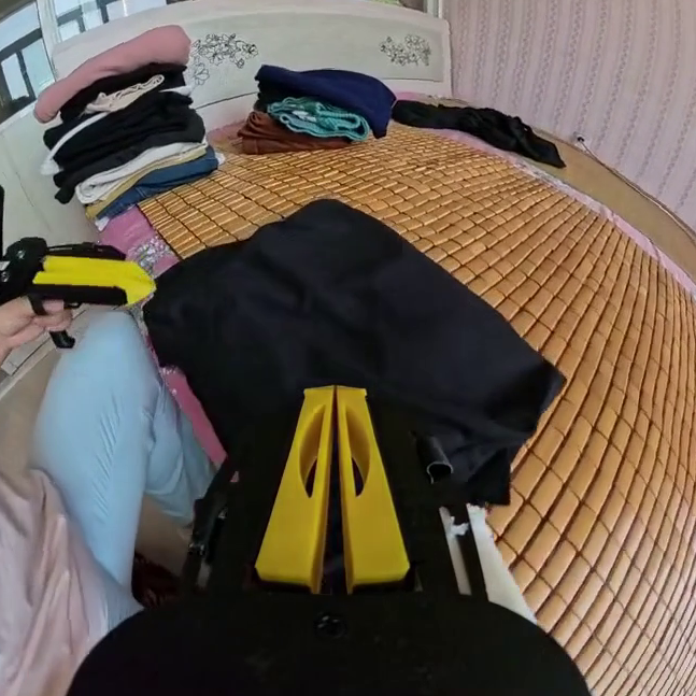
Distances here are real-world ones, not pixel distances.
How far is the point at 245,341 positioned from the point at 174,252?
25.6 cm

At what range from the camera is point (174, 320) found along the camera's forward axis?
33.4cm

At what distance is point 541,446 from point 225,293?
0.386 metres

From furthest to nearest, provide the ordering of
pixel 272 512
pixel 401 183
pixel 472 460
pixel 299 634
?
pixel 401 183 > pixel 472 460 > pixel 272 512 > pixel 299 634

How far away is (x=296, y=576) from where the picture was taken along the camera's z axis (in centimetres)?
5.1

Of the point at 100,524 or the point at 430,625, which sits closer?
the point at 430,625

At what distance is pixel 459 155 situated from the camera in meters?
0.721

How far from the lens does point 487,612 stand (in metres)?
0.039

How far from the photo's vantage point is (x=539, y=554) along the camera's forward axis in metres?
0.193

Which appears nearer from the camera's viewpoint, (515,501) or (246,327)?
(515,501)

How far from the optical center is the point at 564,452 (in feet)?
0.821

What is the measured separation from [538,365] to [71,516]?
0.600 meters

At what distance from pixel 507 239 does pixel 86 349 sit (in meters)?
0.706

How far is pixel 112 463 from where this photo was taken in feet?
1.098

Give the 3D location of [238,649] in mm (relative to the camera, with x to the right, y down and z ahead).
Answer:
(-18, 50, 32)

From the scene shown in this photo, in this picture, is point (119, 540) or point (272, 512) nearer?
point (272, 512)

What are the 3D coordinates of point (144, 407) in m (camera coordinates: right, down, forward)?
(-0.319, 0.085, 0.402)

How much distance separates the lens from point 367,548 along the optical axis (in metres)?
0.057

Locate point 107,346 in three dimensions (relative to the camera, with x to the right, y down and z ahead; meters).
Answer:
(-0.365, -0.013, 0.373)

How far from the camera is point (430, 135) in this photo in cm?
84.8

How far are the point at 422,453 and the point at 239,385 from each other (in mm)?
241

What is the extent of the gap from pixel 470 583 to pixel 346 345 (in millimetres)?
265

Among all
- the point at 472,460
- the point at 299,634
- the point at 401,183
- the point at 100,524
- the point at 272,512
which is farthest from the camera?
the point at 401,183
